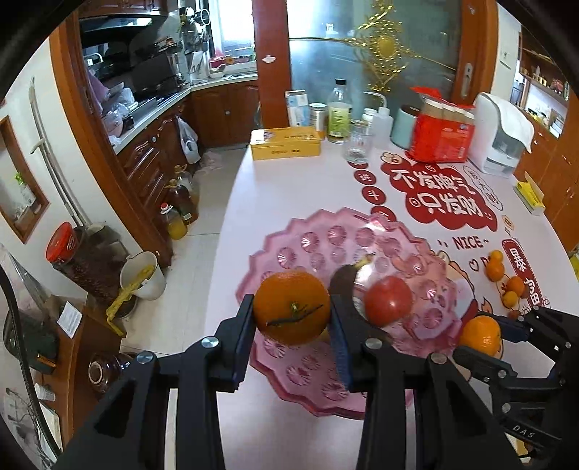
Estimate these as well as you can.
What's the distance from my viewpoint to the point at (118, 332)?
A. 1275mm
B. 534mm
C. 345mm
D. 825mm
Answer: D
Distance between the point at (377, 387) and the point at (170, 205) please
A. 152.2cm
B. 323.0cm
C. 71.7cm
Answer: A
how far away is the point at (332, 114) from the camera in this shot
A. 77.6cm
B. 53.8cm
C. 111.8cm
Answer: B
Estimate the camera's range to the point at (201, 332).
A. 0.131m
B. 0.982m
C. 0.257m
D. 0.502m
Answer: B
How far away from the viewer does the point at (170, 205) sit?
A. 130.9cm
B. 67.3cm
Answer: A
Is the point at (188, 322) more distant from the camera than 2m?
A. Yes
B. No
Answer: B
